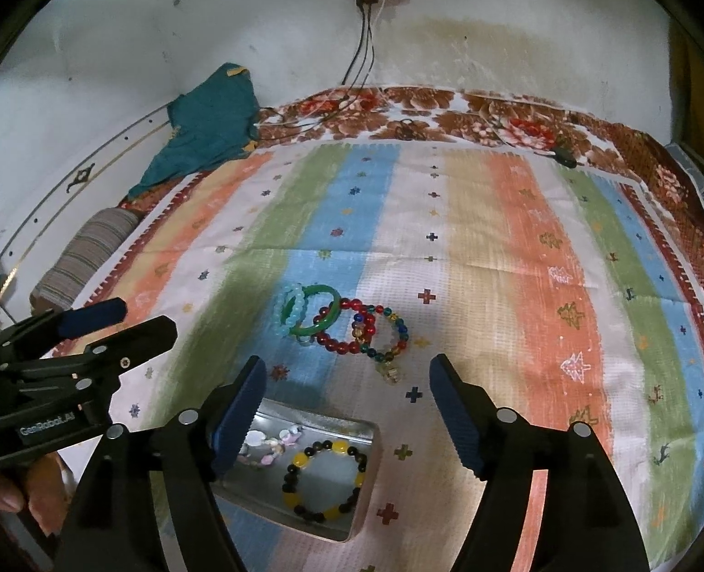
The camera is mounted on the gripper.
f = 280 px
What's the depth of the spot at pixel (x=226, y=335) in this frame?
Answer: Along the camera's viewing axis, the spot at pixel (x=226, y=335) is 32.3 cm out.
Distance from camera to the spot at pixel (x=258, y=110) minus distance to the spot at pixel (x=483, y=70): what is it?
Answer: The spot at pixel (x=258, y=110) is more remote from the camera than the spot at pixel (x=483, y=70) by 26.0 cm.
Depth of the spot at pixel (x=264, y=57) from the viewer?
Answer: Judging by eye, the spot at pixel (x=264, y=57) is 75.8 cm from the camera.
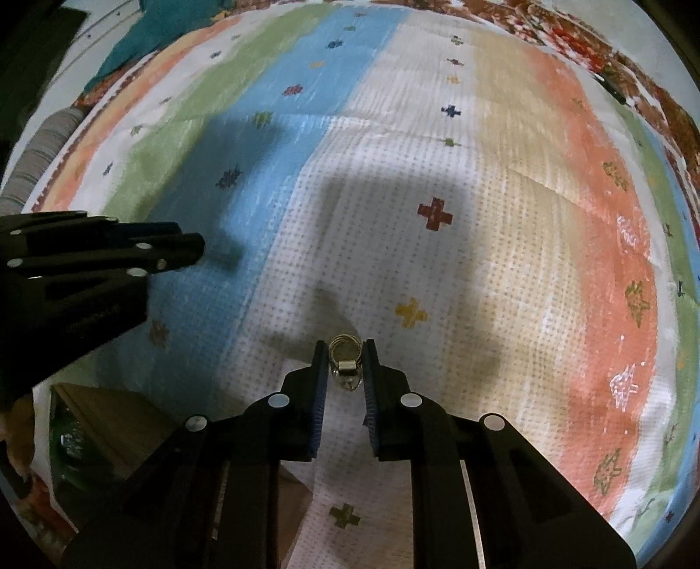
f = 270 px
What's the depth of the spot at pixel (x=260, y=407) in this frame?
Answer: Along the camera's viewing axis, the spot at pixel (x=260, y=407) is 7.4 cm out.
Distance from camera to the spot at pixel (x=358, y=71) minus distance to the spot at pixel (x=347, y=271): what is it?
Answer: The spot at pixel (x=358, y=71) is more remote from the camera than the spot at pixel (x=347, y=271) by 6.0 cm.
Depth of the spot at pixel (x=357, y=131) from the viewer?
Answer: Judging by eye, the spot at pixel (x=357, y=131) is 16.6 cm from the camera.
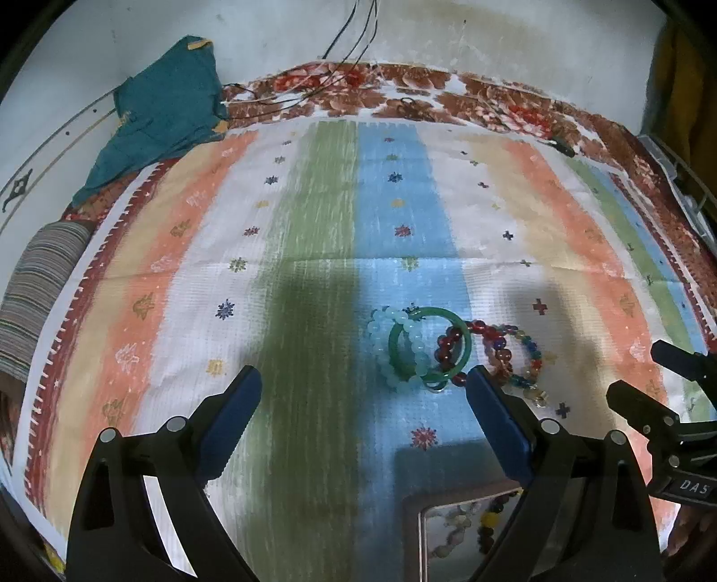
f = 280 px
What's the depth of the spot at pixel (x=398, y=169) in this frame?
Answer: Along the camera's viewing axis, the spot at pixel (x=398, y=169) is 40.2 cm out.
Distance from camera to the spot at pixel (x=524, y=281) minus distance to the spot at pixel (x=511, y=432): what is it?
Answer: The spot at pixel (x=524, y=281) is more remote from the camera than the spot at pixel (x=511, y=432) by 20.6 cm.
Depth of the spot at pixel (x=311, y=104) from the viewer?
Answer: Judging by eye, the spot at pixel (x=311, y=104) is 56.1 cm from the camera.
